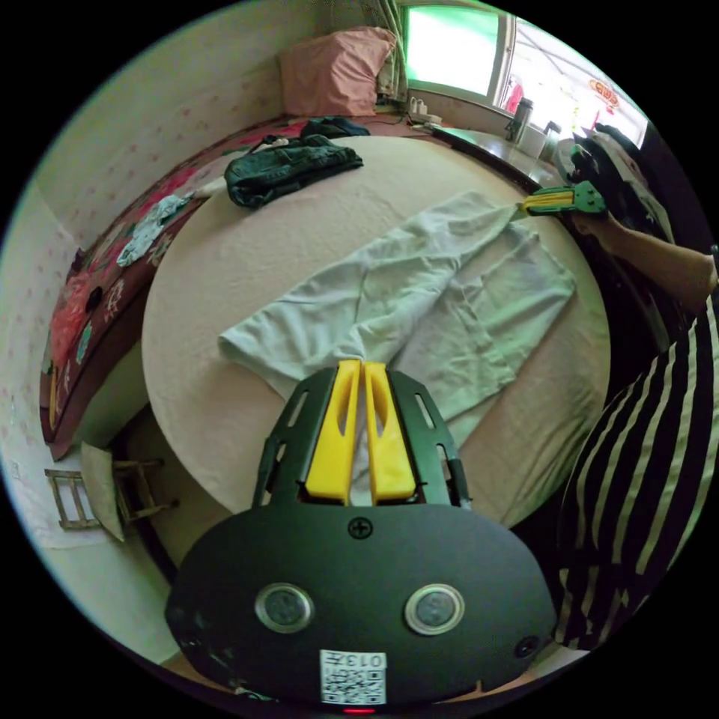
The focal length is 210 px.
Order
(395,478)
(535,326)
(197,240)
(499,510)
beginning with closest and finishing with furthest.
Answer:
(395,478) < (499,510) < (535,326) < (197,240)

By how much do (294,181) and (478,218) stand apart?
0.332 m

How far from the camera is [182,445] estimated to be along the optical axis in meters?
0.190

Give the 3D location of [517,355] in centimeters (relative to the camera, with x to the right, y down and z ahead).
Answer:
(18.0, -1.2, 20.8)

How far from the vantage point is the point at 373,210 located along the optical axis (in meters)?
0.277

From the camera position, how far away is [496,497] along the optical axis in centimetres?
17.5

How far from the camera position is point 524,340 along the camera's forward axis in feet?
0.703

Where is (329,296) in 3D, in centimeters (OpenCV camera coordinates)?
(-3.8, -7.8, 22.7)

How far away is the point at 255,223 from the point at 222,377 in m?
0.262

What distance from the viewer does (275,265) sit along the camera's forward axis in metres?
0.250

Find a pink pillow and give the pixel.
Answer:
(333, 71)

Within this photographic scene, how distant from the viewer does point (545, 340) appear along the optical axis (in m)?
0.221

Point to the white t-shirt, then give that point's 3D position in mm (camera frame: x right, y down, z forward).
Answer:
[389,299], at (29, -73, 225)

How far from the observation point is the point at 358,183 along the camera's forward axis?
30.4 cm

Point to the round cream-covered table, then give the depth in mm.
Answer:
(240, 255), 259 mm

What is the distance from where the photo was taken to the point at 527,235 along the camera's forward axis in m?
0.267

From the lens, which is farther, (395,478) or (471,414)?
(471,414)

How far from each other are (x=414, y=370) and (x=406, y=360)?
0.042 ft

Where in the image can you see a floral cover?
(112, 261)

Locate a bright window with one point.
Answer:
[453,49]

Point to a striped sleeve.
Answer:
[636, 480]

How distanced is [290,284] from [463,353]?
0.708 feet

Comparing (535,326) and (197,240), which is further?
(197,240)
